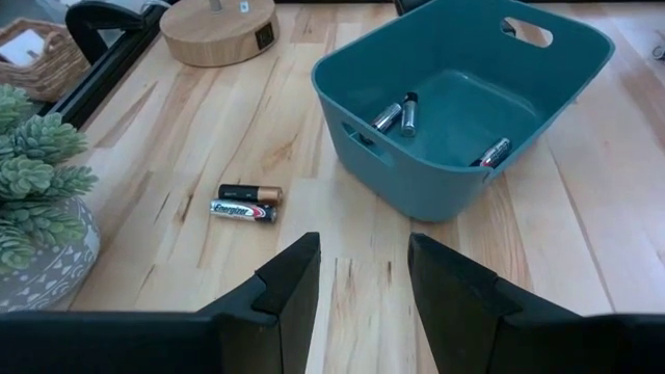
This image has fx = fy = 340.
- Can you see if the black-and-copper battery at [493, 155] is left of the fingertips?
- No
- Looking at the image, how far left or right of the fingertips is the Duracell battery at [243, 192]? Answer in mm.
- Left by 81 mm
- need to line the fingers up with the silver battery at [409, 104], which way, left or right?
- Right
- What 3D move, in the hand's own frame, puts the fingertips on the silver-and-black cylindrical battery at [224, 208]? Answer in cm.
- Left by 9.4 cm, then down by 4.4 cm, then forward by 13.6 cm
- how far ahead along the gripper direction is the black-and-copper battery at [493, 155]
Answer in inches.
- Approximately 6.5 in
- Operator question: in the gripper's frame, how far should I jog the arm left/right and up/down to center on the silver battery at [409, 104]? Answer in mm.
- Right by 57 mm, then up by 24 mm
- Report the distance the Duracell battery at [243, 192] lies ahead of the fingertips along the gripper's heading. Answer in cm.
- Approximately 14.5 cm
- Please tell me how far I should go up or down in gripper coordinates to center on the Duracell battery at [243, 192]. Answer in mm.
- Down by 35 mm
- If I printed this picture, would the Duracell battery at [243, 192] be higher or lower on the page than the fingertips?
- Higher
